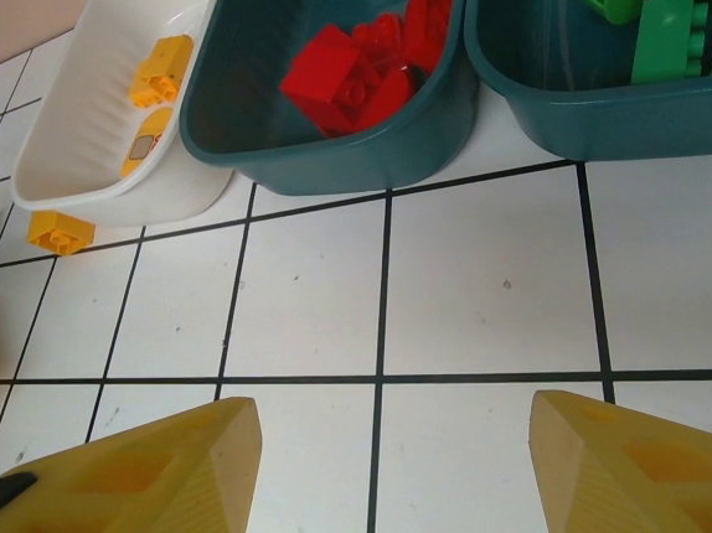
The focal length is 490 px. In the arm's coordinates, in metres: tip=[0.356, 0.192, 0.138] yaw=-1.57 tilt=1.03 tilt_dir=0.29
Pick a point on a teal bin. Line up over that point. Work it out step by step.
Teal bin: at (333, 175)
Going straight down, the gripper lands at: (529, 464)
Error right in the picture ≈ -0.068 m
Error up in the picture ≈ 0.133 m
Picture right, in the arm's axes = (cos(yaw), sin(yaw)) = (cos(-1.57), sin(-1.57)) = (0.001, -1.000)
Picture up, in the arm's axes = (-sin(yaw), cos(yaw)) = (1.000, 0.001)
Move = error right × picture right + error up × picture up = -0.068 × (0.001, -1.000) + 0.133 × (1.000, 0.001) = (0.133, 0.068) m
Target = tip + move = (0.356, 0.192) + (0.133, 0.068) = (0.489, 0.260) m
Length of the move = √(0.133² + 0.068²) = 0.149 m
Already lined up (within 0.02 m)? 0.149 ≥ 0.02, so no
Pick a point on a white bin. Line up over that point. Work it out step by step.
White bin: at (97, 99)
Going straight down, the gripper lands at: (529, 464)
Error right in the picture ≈ -0.294 m
Error up in the picture ≈ 0.279 m
Picture right, in the arm's axes = (cos(yaw), sin(yaw)) = (cos(-1.57), sin(-1.57)) = (0.001, -1.000)
Picture up, in the arm's axes = (-sin(yaw), cos(yaw)) = (1.000, 0.001)
Move = error right × picture right + error up × picture up = -0.294 × (0.001, -1.000) + 0.279 × (1.000, 0.001) = (0.279, 0.294) m
Target = tip + move = (0.356, 0.192) + (0.279, 0.294) = (0.635, 0.486) m
Length of the move = √(0.279² + 0.294²) = 0.405 m
Already lined up (within 0.02 m)? 0.405 ≥ 0.02, so no
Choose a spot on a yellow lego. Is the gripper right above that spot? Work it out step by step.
Yellow lego: at (60, 232)
Going straight down, the gripper lands at: (529, 464)
Error right in the picture ≈ -0.316 m
Error up in the picture ≈ 0.169 m
Picture right, in the arm's axes = (cos(yaw), sin(yaw)) = (cos(-1.57), sin(-1.57)) = (0.001, -1.000)
Picture up, in the arm's axes = (-sin(yaw), cos(yaw)) = (1.000, 0.001)
Move = error right × picture right + error up × picture up = -0.316 × (0.001, -1.000) + 0.169 × (1.000, 0.001) = (0.169, 0.316) m
Target = tip + move = (0.356, 0.192) + (0.169, 0.316) = (0.525, 0.508) m
Length of the move = √(0.169² + 0.316²) = 0.358 m
Lined up (within 0.02 m)? 0.358 ≥ 0.02, so no
